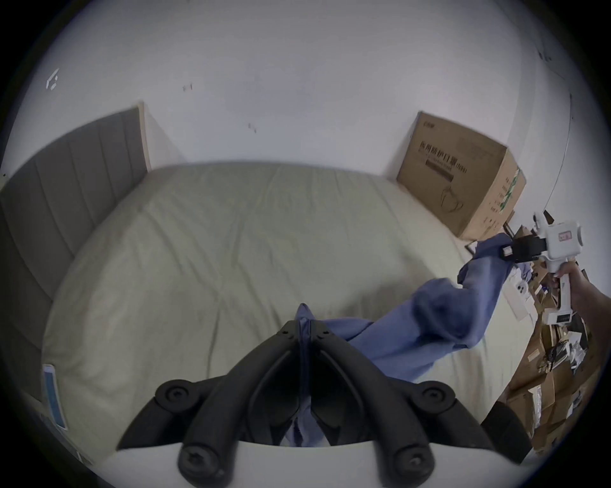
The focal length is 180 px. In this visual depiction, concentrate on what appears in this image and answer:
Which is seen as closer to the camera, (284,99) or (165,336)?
(165,336)

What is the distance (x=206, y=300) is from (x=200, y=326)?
5.0 centimetres

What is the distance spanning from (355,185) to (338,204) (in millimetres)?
258

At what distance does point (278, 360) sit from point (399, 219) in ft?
2.271

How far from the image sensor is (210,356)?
0.712ft

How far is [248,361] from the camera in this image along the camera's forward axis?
0.064 meters

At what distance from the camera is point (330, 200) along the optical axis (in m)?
0.624

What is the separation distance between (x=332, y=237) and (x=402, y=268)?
207mm

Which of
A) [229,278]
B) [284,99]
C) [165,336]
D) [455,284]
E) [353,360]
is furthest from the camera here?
[284,99]

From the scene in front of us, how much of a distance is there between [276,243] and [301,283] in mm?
122

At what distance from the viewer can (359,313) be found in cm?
32.0

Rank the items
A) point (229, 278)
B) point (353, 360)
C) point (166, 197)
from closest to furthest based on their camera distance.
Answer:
point (353, 360), point (229, 278), point (166, 197)

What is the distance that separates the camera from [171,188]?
0.545 meters

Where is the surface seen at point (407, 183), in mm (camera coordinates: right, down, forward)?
(641, -389, 982)

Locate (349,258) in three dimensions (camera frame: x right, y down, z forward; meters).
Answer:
(0.105, 0.032, 0.426)

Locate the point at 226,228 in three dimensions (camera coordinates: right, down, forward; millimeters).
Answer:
(-202, -42, 429)

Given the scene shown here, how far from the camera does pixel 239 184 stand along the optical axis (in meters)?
0.618

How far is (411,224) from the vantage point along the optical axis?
2.047ft

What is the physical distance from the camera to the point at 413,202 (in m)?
0.820

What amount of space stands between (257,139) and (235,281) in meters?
0.754

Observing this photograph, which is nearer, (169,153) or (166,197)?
(166,197)

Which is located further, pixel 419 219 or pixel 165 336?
pixel 419 219

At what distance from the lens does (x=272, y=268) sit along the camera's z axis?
36.5 cm
